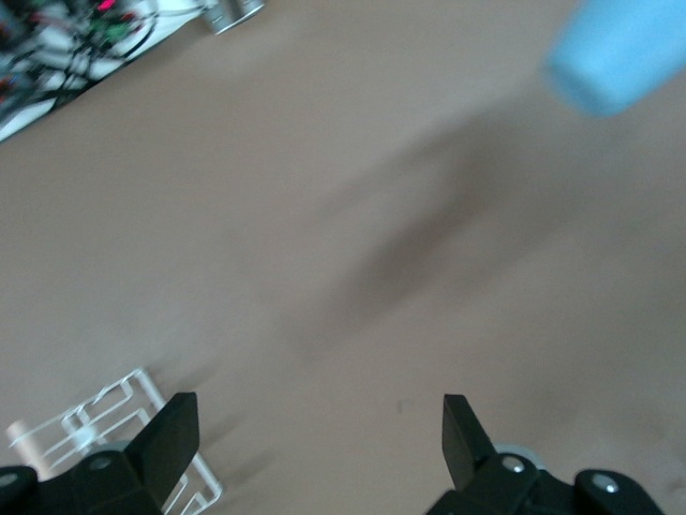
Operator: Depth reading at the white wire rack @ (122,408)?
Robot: 24.6 in
